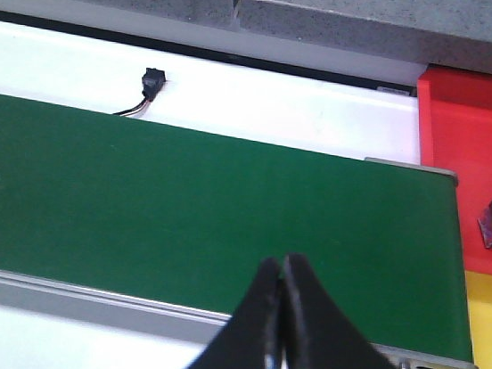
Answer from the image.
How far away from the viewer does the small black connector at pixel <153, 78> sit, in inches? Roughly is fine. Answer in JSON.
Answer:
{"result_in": 19}
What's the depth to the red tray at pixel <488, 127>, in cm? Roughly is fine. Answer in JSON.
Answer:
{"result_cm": 50}
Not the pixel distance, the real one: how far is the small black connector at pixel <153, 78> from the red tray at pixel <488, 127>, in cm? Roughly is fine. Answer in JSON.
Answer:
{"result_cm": 38}
